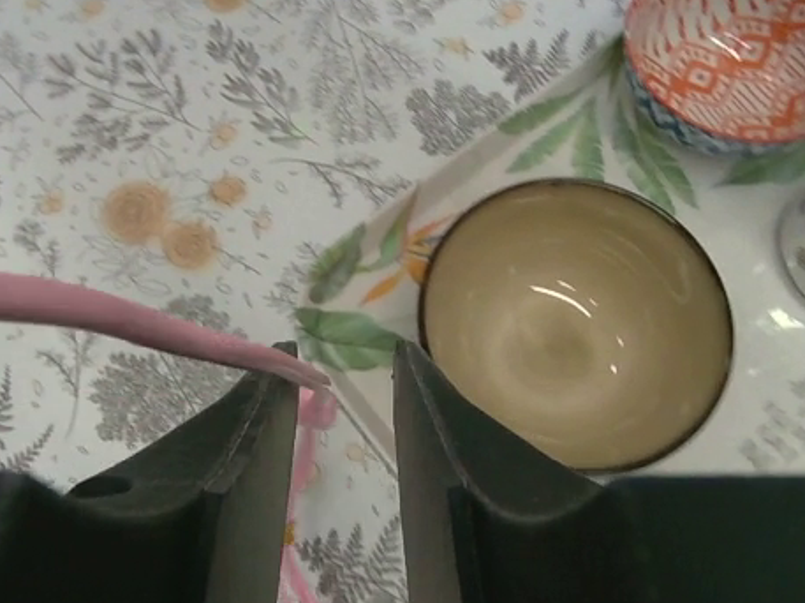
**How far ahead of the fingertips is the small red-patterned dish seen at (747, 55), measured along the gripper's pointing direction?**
263 millimeters

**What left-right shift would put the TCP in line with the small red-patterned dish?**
right 225 millimeters

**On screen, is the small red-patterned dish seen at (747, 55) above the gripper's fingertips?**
yes

